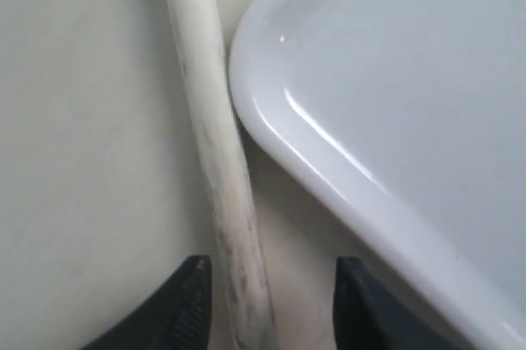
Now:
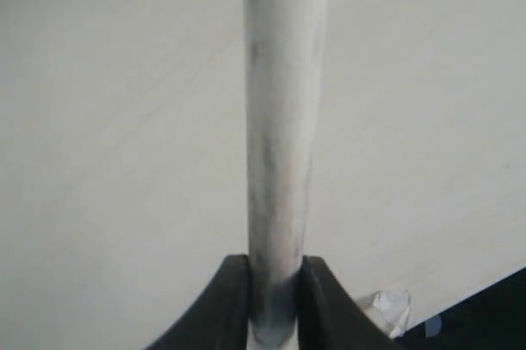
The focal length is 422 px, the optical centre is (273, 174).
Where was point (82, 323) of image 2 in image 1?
out of view
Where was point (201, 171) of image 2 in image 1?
out of view
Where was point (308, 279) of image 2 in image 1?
on the gripper
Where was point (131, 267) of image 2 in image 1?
out of view
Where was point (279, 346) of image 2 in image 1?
moved
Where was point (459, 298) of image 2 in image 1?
out of view
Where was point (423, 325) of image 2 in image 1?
out of view
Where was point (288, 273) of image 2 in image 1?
moved
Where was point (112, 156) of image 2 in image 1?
out of view
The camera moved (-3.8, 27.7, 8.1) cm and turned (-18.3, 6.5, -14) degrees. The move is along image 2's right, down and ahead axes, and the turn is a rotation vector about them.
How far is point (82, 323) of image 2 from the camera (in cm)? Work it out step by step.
Same point in image 1: out of view, so can't triangulate
Depth by eye ~ 23.5 cm
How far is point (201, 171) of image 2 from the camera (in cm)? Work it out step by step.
Same point in image 1: out of view, so can't triangulate
Depth by eye ~ 20.1 cm
